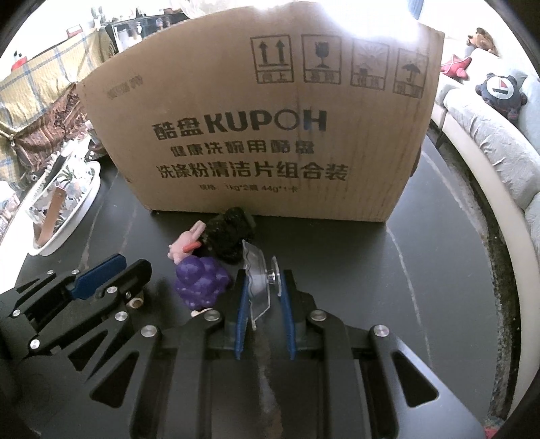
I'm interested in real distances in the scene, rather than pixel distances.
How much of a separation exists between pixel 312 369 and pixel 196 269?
0.094m

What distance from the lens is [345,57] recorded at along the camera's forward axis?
64mm

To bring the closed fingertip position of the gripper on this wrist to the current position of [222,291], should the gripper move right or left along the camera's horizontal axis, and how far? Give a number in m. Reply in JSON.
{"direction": "left", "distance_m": 0.028}

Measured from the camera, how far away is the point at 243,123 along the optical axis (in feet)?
0.337

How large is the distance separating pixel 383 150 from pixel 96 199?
353 millimetres

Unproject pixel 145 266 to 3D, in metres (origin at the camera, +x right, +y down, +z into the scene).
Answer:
(-0.086, 0.034, 0.130)

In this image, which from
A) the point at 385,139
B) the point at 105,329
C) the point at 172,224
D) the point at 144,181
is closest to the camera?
the point at 105,329

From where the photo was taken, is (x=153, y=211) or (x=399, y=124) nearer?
(x=399, y=124)

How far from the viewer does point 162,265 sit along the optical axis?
15.6 cm

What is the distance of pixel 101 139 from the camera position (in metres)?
0.119

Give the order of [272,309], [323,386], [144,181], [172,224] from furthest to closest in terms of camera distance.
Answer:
[172,224]
[144,181]
[272,309]
[323,386]

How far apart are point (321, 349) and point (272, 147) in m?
0.103

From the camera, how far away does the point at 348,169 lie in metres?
0.116

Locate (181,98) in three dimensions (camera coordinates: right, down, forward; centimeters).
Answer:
(-4.5, -6.6, 9.2)

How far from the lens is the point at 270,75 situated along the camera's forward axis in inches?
3.08

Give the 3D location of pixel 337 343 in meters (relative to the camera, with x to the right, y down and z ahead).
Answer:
(0.026, 0.044, 0.062)

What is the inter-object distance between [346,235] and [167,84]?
15.9cm

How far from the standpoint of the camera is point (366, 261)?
13.7 centimetres

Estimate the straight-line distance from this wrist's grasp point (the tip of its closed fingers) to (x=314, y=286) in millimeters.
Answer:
34

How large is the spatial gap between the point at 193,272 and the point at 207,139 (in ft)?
0.265

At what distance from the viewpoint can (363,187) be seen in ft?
0.412

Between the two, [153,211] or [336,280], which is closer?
[336,280]

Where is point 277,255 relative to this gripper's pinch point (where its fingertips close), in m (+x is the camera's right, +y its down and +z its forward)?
(0.008, -0.011, 0.022)

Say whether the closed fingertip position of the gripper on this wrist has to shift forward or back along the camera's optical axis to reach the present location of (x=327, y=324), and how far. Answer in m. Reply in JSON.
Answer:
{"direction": "back", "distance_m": 0.057}

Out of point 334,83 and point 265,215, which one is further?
point 265,215

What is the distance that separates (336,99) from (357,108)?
1.2 cm

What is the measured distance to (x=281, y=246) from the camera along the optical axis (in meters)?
0.155
